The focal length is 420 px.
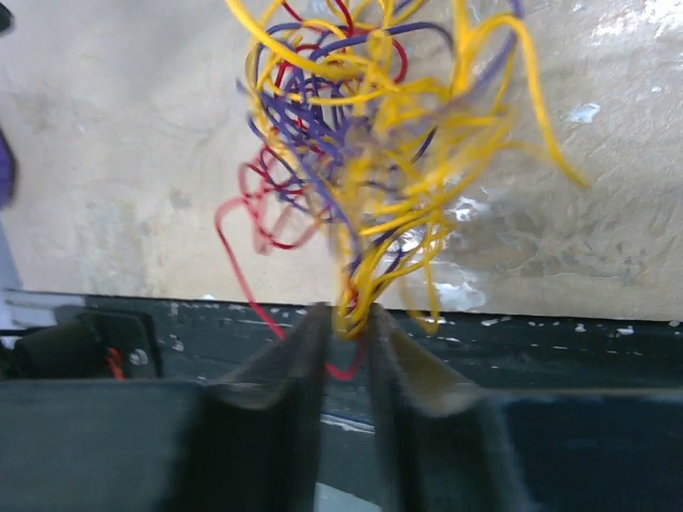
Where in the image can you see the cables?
(374, 139)

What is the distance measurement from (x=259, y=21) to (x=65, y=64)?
222mm

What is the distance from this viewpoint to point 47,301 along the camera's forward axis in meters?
0.490

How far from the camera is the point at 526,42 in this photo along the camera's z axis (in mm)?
137

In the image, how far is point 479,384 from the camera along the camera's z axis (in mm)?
79

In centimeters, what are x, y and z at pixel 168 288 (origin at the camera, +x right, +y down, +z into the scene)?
(-13.9, 2.0, 31.9)

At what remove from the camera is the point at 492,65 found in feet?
0.485

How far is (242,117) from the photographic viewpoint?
8.95 inches

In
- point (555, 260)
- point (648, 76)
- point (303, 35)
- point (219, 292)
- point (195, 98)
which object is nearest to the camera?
point (648, 76)

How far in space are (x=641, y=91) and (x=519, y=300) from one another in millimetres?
80

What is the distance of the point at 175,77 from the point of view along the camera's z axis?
9.92 inches

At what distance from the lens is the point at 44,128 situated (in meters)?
0.378

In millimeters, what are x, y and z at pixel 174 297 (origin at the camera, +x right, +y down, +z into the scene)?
(-133, 26, 316)

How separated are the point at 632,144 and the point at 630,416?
0.422 ft

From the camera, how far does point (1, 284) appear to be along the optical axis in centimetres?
57.5

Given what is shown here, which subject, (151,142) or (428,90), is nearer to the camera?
(428,90)

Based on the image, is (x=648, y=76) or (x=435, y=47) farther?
(x=435, y=47)

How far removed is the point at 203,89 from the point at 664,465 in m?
0.262
